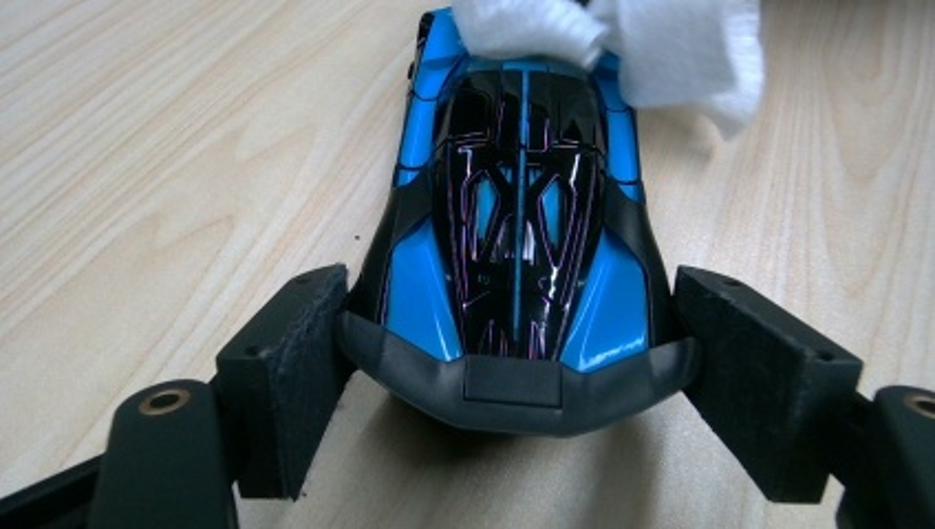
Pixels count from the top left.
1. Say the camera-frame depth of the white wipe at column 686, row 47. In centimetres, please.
~11.2 centimetres
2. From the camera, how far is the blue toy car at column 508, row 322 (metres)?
~0.081 metres
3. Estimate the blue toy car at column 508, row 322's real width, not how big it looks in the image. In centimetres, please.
~5.5 centimetres
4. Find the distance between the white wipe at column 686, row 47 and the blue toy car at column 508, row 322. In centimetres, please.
~8.2 centimetres
